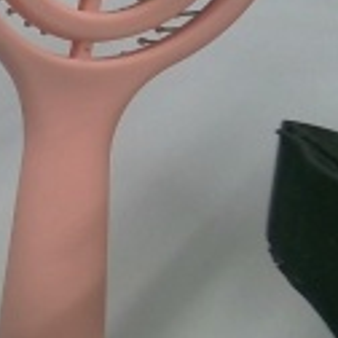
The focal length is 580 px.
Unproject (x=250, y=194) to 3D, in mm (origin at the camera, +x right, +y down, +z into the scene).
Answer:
(34, 11, 277)

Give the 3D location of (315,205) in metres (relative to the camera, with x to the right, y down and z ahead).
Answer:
(0.021, 0.005, 0.096)

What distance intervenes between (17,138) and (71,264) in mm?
151

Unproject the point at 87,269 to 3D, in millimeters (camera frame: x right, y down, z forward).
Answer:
(-18, 22, 127)

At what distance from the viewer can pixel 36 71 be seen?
0.379 feet

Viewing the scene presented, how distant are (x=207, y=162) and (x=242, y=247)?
1.86 inches

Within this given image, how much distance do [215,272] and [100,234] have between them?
123 mm

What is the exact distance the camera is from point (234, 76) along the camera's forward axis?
33.7 centimetres

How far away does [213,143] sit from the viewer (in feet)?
0.966

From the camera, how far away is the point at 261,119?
316 mm

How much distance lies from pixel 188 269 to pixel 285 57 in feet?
0.552

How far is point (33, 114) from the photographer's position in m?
0.119

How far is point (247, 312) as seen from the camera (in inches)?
9.24

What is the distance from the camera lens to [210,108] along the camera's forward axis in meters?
0.312

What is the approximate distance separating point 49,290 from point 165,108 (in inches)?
7.51

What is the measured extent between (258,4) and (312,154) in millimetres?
322

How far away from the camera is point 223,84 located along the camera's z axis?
32.9cm

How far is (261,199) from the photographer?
10.91 inches
